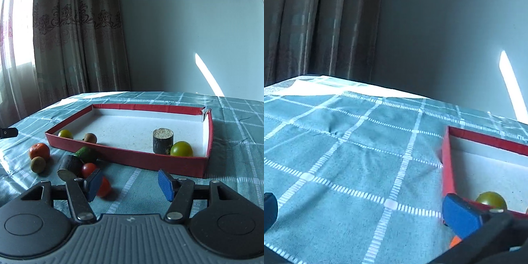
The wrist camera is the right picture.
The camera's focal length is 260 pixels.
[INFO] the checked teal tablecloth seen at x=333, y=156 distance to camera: 30.9 cm
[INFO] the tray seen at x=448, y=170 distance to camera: 27.0 cm
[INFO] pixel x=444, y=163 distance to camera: 30.3 cm
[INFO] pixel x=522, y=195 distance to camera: 30.8 cm
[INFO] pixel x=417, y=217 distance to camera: 24.0 cm
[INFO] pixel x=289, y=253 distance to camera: 16.1 cm
